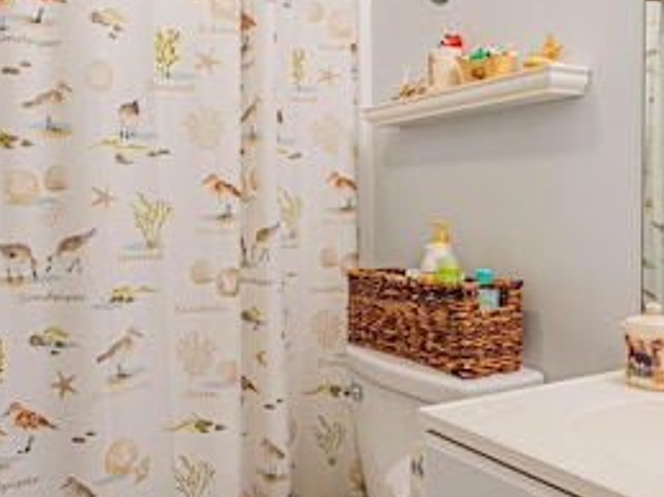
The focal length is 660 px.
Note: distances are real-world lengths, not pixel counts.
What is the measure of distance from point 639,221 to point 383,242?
77cm

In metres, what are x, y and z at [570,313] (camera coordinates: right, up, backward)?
(0.48, -0.13, -1.34)

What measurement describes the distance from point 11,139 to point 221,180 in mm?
461

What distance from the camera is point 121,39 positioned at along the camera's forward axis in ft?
4.70

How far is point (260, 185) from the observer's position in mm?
1610

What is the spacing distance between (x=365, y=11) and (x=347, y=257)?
2.31 ft

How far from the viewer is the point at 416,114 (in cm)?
155

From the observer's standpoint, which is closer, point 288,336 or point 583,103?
point 583,103

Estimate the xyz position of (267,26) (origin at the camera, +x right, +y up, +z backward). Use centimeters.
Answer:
(-16, 55, -160)

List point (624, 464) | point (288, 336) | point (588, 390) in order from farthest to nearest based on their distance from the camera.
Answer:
point (288, 336), point (588, 390), point (624, 464)

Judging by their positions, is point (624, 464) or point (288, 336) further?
point (288, 336)

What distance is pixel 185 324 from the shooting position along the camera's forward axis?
1.53 m

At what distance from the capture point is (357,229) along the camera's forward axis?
6.17 ft

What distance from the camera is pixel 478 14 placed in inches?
60.3

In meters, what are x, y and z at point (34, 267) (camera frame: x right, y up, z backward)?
(-0.63, -0.04, -1.36)

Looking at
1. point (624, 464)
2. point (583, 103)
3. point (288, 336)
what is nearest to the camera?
point (624, 464)

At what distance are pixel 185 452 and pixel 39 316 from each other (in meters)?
0.46

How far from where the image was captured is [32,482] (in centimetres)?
137

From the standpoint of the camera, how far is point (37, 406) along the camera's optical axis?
1.37 meters

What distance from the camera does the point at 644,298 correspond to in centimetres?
120

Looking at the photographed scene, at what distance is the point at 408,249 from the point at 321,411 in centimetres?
50

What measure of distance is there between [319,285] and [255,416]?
39 centimetres

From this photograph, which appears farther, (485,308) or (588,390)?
(485,308)
